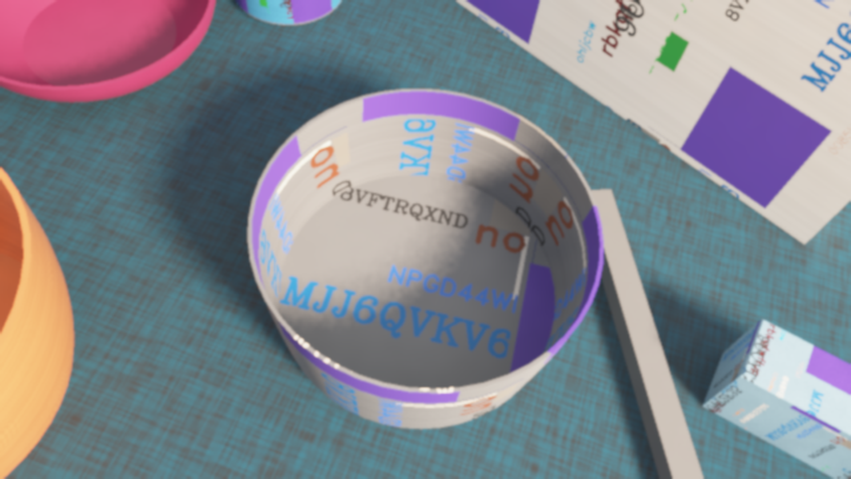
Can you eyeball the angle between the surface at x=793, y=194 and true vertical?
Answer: 0 deg
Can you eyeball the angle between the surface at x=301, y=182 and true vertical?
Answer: 5 deg
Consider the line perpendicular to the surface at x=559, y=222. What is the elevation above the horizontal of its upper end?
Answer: 6 deg
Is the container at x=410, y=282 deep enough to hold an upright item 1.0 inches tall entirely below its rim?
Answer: Yes
